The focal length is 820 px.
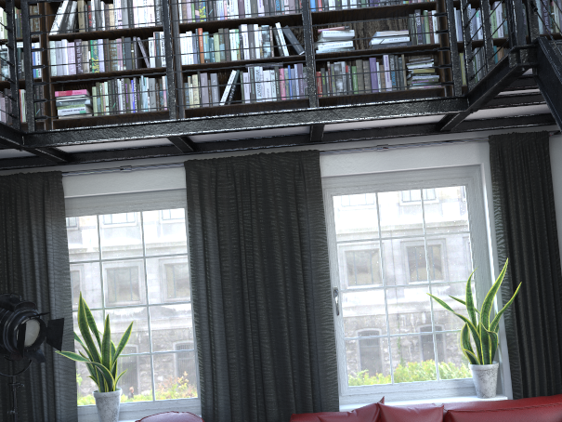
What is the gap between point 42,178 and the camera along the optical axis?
570 cm

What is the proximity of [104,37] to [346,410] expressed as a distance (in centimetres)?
306

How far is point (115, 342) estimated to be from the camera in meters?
5.88

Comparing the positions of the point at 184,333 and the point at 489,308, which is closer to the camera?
the point at 489,308

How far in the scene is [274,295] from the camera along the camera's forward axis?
18.4 feet

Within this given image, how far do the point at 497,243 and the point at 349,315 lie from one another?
1.13 meters

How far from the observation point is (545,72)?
3.58m

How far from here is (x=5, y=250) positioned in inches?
223

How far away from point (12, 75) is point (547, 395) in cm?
401

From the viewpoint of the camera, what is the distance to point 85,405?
5.84 m

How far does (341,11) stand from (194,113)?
1.22 m

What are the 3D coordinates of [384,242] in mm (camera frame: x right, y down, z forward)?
(732, 220, 5864)

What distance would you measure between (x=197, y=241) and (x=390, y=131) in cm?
154

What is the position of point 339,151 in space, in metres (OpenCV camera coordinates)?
(0.40, -0.41, 5.68)

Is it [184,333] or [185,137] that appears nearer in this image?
[185,137]

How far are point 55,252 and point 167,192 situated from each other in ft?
2.91

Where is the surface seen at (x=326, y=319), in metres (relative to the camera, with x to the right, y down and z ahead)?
(0.31, 0.73, 5.61)

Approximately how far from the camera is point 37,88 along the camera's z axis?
557 cm

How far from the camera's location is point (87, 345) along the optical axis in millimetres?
5599

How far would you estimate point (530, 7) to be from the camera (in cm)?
370
